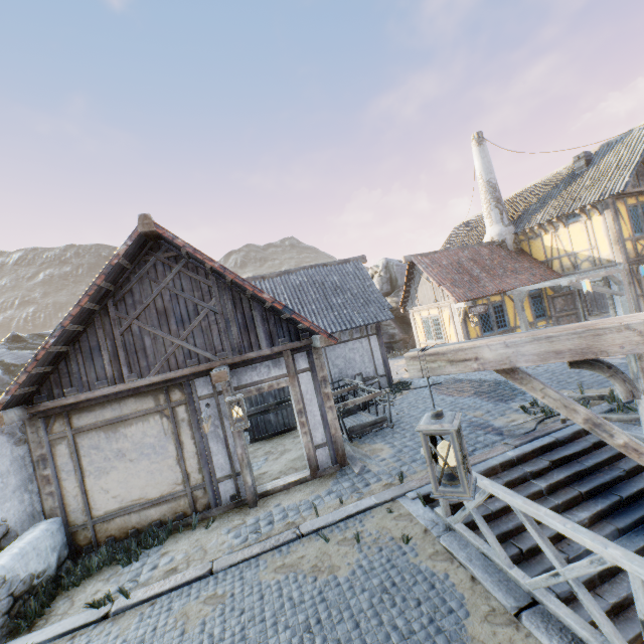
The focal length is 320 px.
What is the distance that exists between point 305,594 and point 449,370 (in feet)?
12.7

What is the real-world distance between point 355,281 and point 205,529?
10638 mm

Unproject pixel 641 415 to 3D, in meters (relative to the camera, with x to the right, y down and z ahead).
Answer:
(1.98, 0.58, 2.00)

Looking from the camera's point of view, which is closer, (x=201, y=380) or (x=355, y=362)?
(x=201, y=380)

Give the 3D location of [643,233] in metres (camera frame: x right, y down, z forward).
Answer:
(14.36, -3.93, 14.38)

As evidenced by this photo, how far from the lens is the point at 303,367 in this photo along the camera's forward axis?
7.41m

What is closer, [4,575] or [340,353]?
[4,575]

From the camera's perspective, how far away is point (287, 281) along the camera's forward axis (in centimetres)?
1412

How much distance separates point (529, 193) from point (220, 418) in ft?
70.8

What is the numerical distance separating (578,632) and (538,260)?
730 inches

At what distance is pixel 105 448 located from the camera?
6293 mm

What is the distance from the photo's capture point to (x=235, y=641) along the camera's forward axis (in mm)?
3754

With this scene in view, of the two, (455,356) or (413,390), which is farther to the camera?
(413,390)

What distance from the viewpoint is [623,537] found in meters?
5.20

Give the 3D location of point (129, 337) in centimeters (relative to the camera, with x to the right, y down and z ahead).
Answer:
(-377, 30, 629)

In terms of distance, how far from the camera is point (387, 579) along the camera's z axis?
413 cm

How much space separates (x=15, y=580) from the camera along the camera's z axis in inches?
194

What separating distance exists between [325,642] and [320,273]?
12.4 m

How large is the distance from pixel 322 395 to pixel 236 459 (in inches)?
89.9

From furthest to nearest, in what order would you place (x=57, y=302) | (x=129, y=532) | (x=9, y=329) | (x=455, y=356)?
(x=57, y=302) > (x=9, y=329) > (x=129, y=532) > (x=455, y=356)

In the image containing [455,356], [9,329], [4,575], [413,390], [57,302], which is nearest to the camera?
[455,356]

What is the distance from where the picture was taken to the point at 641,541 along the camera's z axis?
16.6 feet

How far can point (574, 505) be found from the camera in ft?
18.5
